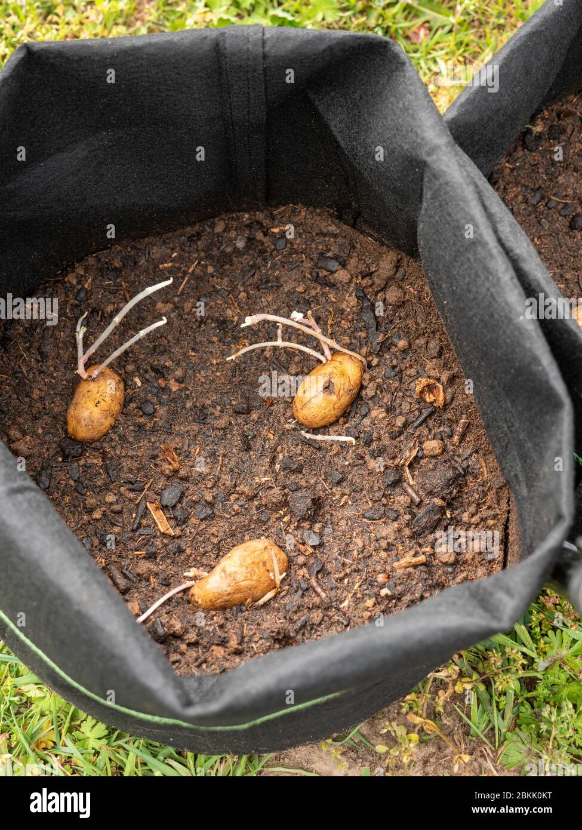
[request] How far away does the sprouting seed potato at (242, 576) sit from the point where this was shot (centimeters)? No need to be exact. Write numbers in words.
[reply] seventy-three centimetres
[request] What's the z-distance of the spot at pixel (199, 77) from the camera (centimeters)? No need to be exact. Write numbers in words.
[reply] seventy-two centimetres
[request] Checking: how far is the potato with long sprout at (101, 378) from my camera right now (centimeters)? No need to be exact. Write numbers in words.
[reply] seventy-nine centimetres
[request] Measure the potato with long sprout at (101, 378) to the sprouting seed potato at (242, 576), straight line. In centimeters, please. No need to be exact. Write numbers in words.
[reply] seventeen centimetres
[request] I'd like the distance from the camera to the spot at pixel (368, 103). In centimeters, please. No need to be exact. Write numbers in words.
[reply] seventy-one centimetres
